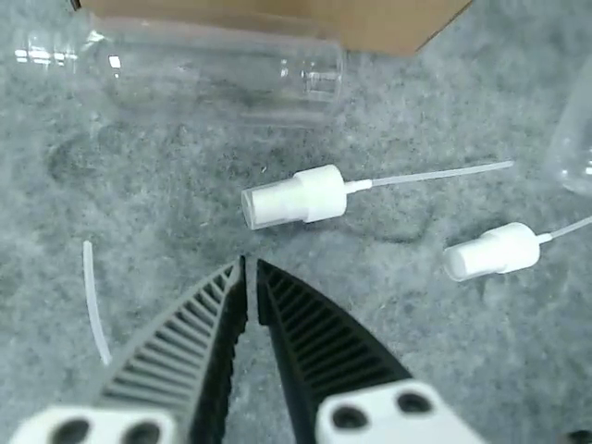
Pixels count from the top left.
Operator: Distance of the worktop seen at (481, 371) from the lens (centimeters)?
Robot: 18.7
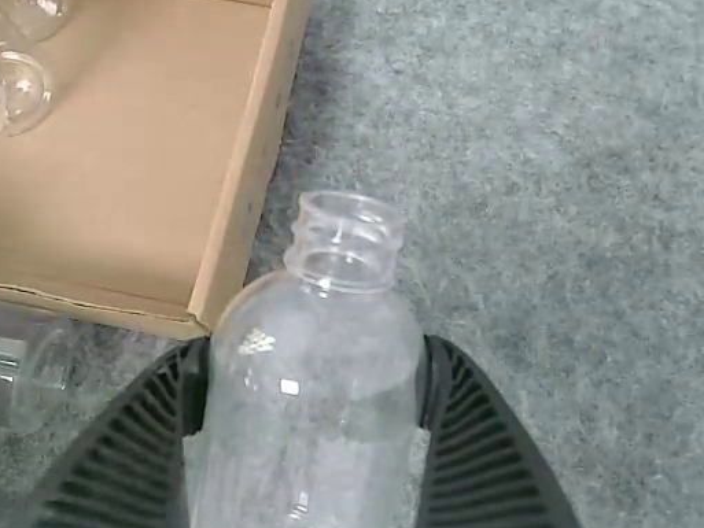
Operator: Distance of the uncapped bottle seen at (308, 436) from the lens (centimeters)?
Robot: 12.8
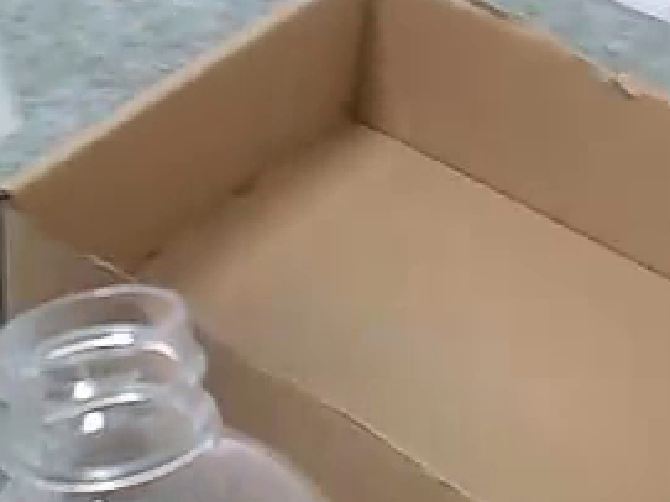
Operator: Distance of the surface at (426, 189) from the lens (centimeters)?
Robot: 41.2
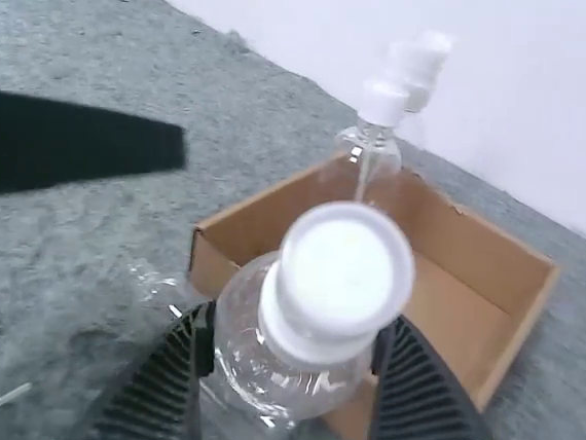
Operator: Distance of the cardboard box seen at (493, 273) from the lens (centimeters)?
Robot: 31.7
